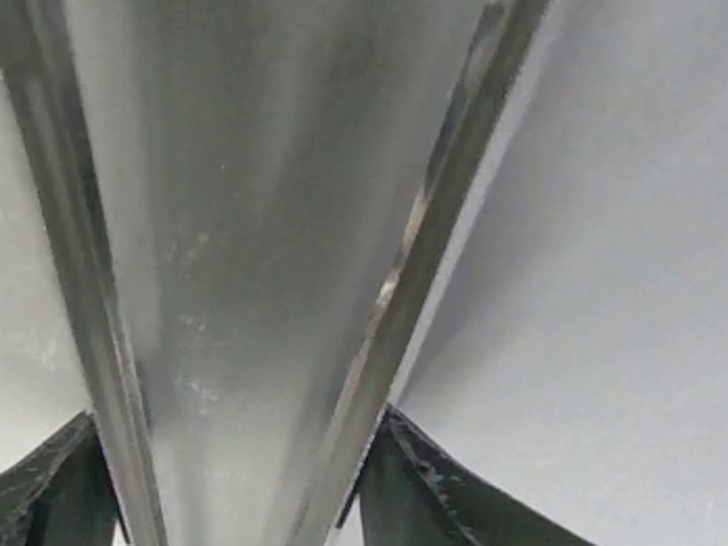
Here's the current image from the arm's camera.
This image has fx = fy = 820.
Depth-wise, which is further back, the spot at pixel <413, 314> or the spot at pixel <99, 532>? The spot at pixel <413, 314>, I'd say.
Depth-wise, which is further back, the spot at pixel <275, 373> or the spot at pixel <724, 455>? The spot at pixel <724, 455>, I'd say.
Give me the depth of the spot at pixel <95, 88>. It's roughly 4.1 inches from the lens.
What is the true 3D distance from the spot at pixel <628, 28> to the spot at pixel <275, 373>? Close to 3.0 inches.
